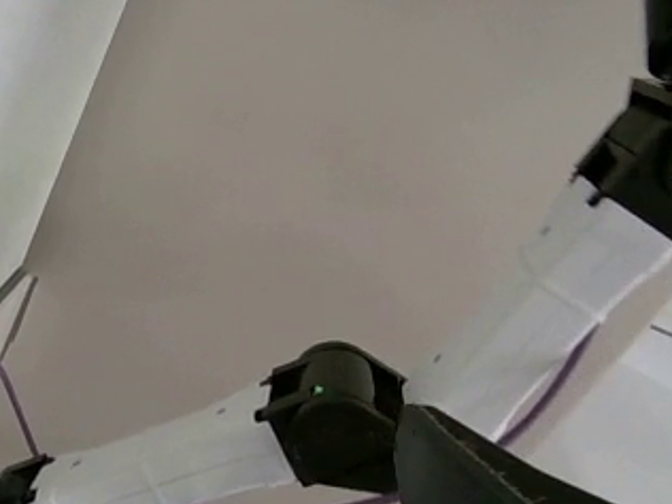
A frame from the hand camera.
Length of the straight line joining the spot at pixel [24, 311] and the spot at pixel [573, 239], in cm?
The spot at pixel [24, 311] and the spot at pixel [573, 239] are 58.1 cm apart.
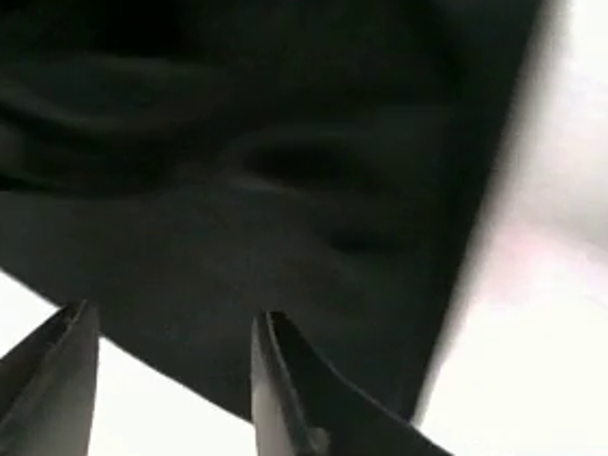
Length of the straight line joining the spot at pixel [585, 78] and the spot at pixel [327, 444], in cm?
The spot at pixel [585, 78] and the spot at pixel [327, 444] are 12.6 cm apart.
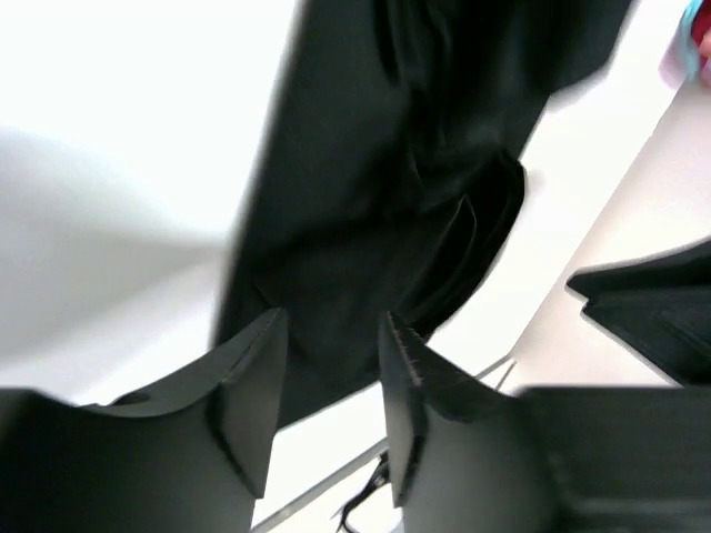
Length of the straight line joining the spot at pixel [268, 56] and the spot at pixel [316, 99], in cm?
The spot at pixel [268, 56] and the spot at pixel [316, 99] are 2.7 cm apart.
